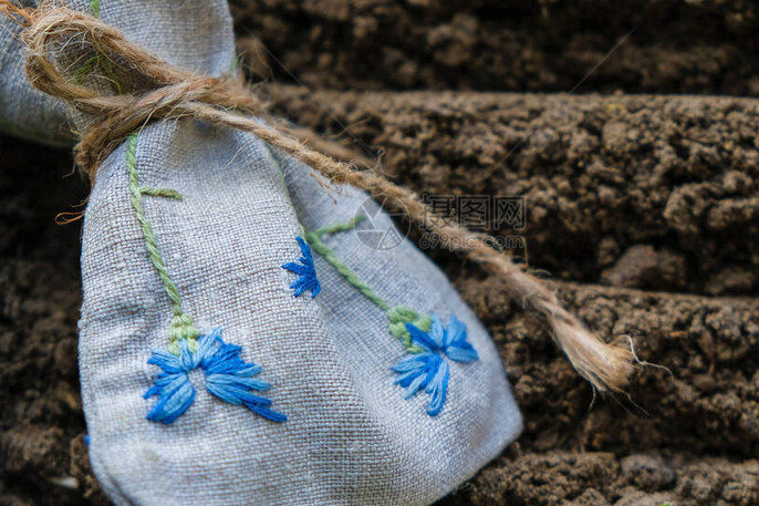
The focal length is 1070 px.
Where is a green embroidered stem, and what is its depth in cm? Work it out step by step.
Pixel: (153, 249)
Edge pixels: (128, 136), (193, 351)
Apparent span = √((193 − 128)² + (351 − 136)²) = 225 px
Actual span ≈ 4.8 cm
Distance = focal length × actual span / apparent span = 1070 × 4.8 / 225 = 22.8 cm
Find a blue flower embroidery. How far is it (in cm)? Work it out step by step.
Pixel: (216, 374)
Edge pixels: (156, 378), (270, 385)
Apparent span = √((270 − 156)² + (385 − 378)²) = 114 px
Actual span ≈ 2.4 cm
Distance = focal length × actual span / apparent span = 1070 × 2.4 / 114 = 22.5 cm
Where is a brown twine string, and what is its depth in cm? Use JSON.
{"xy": [232, 112], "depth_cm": 25.0}
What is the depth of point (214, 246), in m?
0.234
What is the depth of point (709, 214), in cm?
27.1
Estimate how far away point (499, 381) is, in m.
0.265
